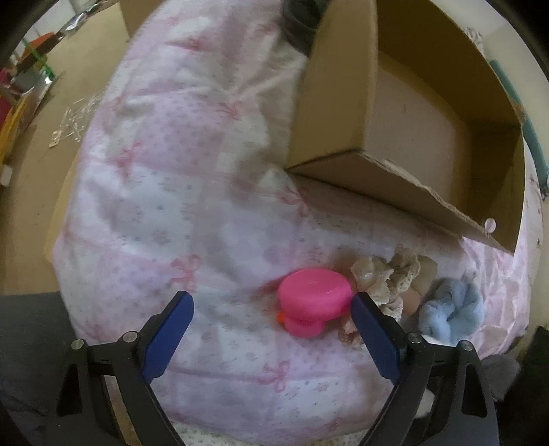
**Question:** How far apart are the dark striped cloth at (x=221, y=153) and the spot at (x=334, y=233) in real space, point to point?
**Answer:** No dark striped cloth in view, so I can't say.

